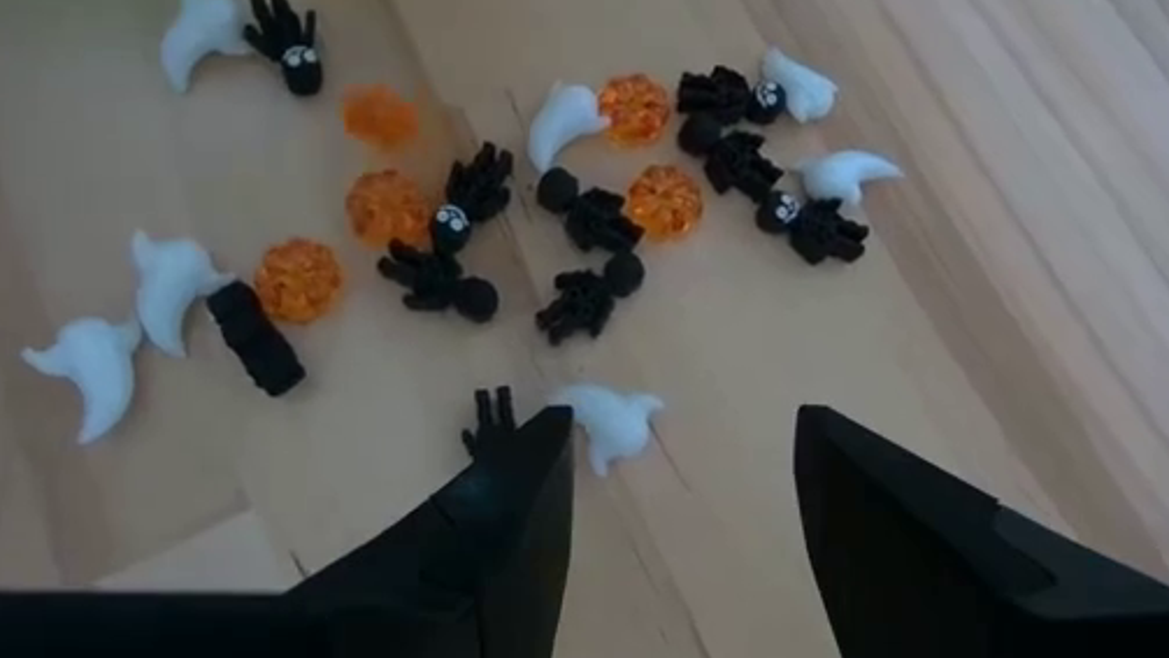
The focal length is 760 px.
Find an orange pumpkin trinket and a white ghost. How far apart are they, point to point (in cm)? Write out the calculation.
Orange pumpkin trinket: pixel (296, 282), depth ≈ 21.0 cm
White ghost: pixel (89, 356), depth ≈ 19.5 cm
Offset in the image plane ≈ 5.2 cm
Depth offset = 21.0 - 19.5 = 1.5 cm
Straight-line distance = √(offset in the image plane² + depth offset²) = √(5.2² + 1.5²) = 5.4 cm
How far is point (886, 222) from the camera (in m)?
0.250
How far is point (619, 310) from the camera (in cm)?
22.7
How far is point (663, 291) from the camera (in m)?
0.231
